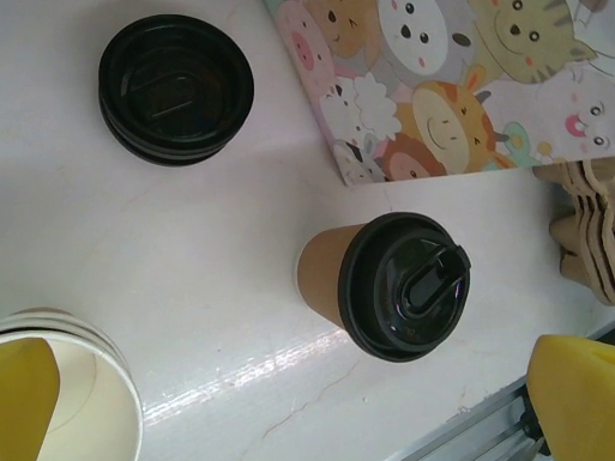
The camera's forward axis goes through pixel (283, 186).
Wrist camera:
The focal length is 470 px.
quick one: x, y, z of the black lid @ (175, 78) from the camera in centimeters? axes x right, y down, z forward.
=> (-6.5, -6.5, 28.3)
Estimate where the cup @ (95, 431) is relative to the camera in 3D, returning x, y, z in centimeters with axes x right, y down, z forward.
=> (-9.3, 12.1, 23.0)
